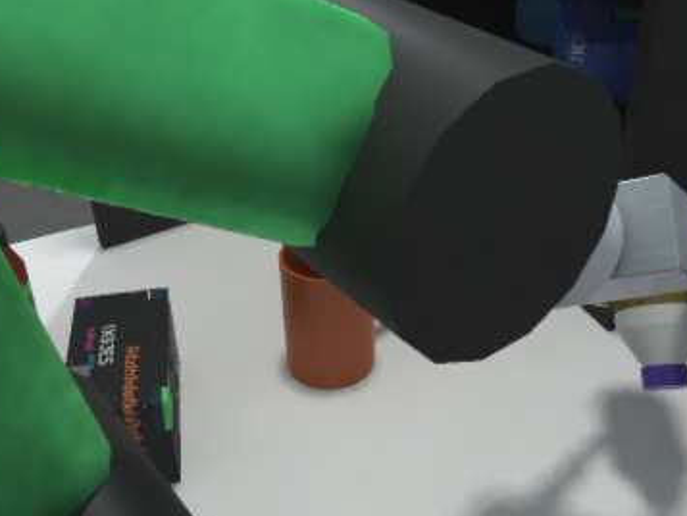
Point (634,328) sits 22.0 in from the camera.
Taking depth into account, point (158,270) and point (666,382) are 18.9 in apart.
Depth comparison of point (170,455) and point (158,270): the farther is point (158,270).
